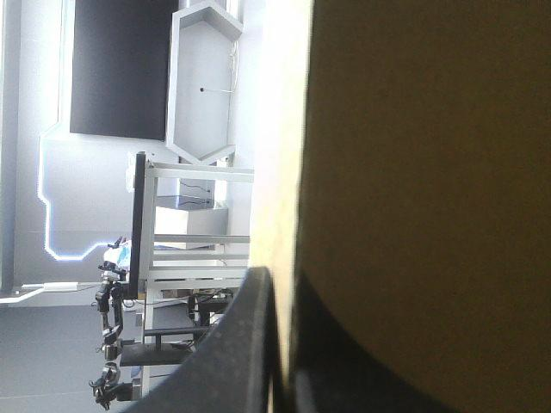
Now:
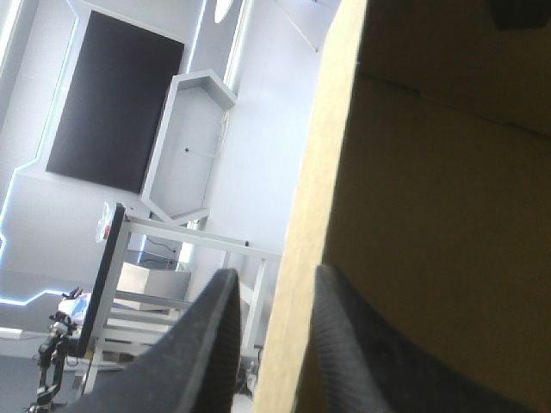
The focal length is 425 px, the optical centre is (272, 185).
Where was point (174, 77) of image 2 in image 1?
[174, 14]
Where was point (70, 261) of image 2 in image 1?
[112, 214]
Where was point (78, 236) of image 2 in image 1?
[115, 190]
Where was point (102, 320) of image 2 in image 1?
[147, 263]
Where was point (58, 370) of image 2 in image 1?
[117, 312]
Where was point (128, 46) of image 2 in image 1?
out of view
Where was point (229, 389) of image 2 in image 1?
on the gripper
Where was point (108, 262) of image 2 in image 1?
[140, 209]
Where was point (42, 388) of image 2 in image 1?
[107, 329]
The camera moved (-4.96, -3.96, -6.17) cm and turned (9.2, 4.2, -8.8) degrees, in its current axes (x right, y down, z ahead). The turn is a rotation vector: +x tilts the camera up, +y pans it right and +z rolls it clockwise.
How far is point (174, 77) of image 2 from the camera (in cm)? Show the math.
Same point in image 1: (174, 14)
Lens distortion: small
With the camera's turn undone = (174, 14) rotated by (-9.2, -4.2, 8.8) degrees = (168, 72)
Shift in x = 168 - 174 = -6 px, too small to triangulate
Estimated depth ~ 518.8 cm
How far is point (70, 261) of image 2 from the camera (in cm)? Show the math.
Same point in image 1: (112, 214)
Lens distortion: small
With the camera's turn undone = (112, 214) rotated by (-9.2, -4.2, 8.8) degrees = (64, 257)
Shift in x = 64 - 70 = -6 px, too small to triangulate
Estimated depth ~ 459.6 cm
